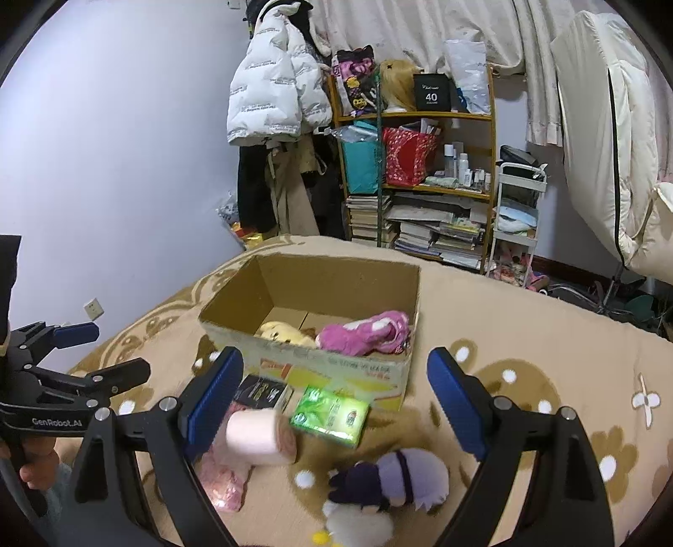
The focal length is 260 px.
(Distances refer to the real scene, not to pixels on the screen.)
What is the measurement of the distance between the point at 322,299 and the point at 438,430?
24.7 cm

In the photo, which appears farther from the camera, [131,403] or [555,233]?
[555,233]

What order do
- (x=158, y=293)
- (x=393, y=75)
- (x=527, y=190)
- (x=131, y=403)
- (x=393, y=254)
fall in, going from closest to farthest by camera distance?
(x=131, y=403) < (x=393, y=254) < (x=393, y=75) < (x=527, y=190) < (x=158, y=293)

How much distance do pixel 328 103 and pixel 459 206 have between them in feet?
2.410

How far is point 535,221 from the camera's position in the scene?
2.618 feet

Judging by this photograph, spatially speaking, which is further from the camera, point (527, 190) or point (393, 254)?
point (527, 190)

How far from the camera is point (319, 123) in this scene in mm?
968

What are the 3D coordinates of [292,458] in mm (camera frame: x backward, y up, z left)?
(-223, -188, 45)

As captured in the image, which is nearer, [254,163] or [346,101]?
[346,101]

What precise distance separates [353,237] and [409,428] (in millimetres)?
1122

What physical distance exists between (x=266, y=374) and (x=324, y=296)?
0.472 ft

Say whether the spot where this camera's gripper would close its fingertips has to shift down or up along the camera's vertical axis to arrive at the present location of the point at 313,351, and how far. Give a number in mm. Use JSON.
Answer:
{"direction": "down", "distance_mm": 29}

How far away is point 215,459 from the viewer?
0.204 m

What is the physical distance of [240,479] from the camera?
20.7cm

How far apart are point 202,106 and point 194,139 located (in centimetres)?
19.8

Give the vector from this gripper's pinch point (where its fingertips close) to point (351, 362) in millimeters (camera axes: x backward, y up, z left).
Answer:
(-92, -37, -14)

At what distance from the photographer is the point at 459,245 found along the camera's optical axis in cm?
107.0

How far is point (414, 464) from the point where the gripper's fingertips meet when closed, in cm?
14.5

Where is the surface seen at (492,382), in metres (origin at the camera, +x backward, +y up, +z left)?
(-0.271, -0.132, -0.203)

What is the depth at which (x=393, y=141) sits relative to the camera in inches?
37.37

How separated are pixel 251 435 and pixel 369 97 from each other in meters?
1.201

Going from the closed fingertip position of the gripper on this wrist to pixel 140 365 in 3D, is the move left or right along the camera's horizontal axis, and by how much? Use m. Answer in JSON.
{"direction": "left", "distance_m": 0.135}

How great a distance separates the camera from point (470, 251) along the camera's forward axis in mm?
1052

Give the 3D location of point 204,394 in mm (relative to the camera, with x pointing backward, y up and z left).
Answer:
(-74, -39, 44)

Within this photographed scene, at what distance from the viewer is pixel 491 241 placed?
95.7 cm

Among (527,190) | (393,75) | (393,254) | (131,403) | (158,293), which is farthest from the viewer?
(158,293)

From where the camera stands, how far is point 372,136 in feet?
3.115
